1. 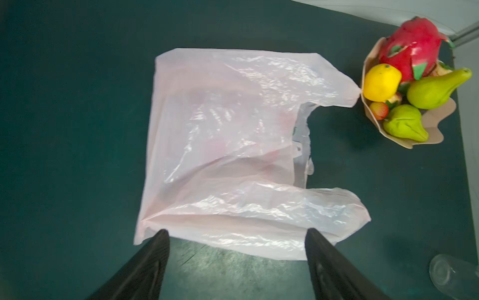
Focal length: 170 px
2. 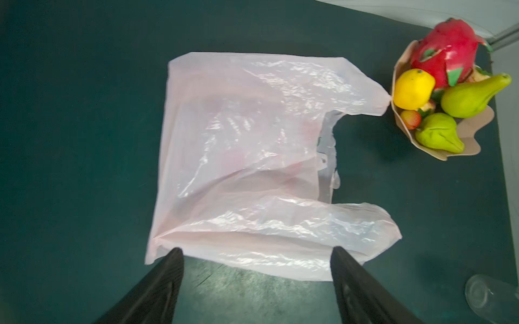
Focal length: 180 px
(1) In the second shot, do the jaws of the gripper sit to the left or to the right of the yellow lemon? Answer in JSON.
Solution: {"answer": "left"}
